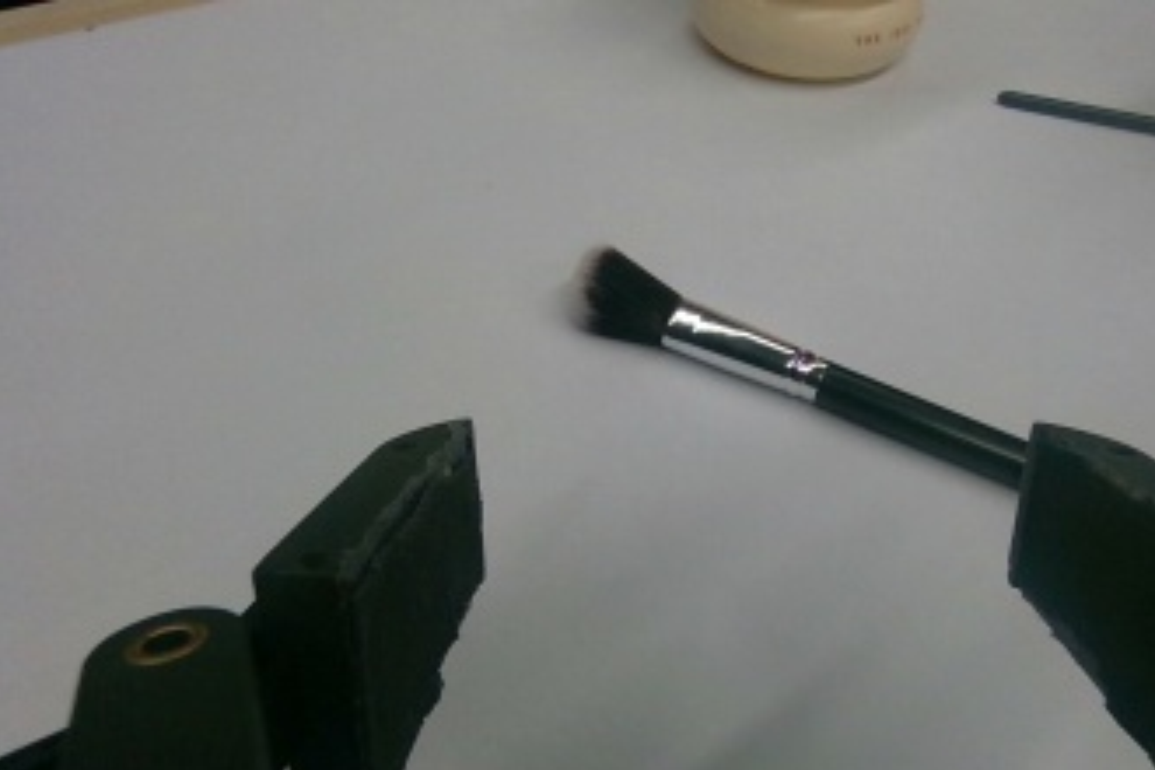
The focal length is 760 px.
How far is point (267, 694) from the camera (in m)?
0.064
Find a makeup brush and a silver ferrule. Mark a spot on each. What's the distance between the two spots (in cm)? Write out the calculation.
Makeup brush: pixel (638, 313), depth ~ 21.7 cm
Silver ferrule: pixel (705, 334), depth ~ 21.4 cm
Difference in the image plane ~ 2.0 cm
Depth difference = 21.7 - 21.4 = 0.3 cm
Straight-line distance = sqrt(difference in the image plane**2 + depth difference**2) = sqrt(2.0**2 + 0.3**2) = 2.0 cm
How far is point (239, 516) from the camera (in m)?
0.177
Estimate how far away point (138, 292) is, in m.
0.224
